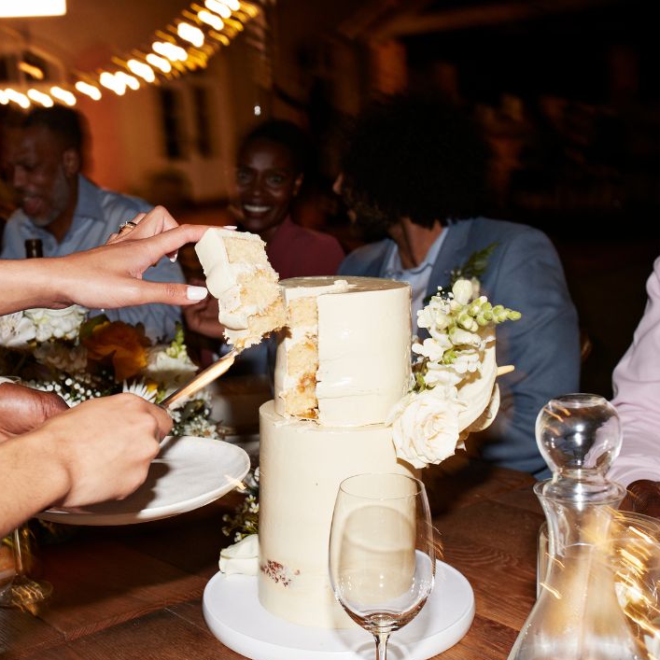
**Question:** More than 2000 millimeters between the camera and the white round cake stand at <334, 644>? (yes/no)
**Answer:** no

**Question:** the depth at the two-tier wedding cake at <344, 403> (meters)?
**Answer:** The two-tier wedding cake at <344, 403> appears at a camera distance of 0.986 meters.

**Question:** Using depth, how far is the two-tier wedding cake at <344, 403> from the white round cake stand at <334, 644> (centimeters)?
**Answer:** The two-tier wedding cake at <344, 403> and the white round cake stand at <334, 644> sit about 20.0 centimeters from each other.

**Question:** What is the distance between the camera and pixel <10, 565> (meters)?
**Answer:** From the lens, pixel <10, 565> is about 1.124 meters away.

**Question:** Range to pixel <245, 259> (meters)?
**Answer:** The camera sees pixel <245, 259> at a depth of 0.987 meters.

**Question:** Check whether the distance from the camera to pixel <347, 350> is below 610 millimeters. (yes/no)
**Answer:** no

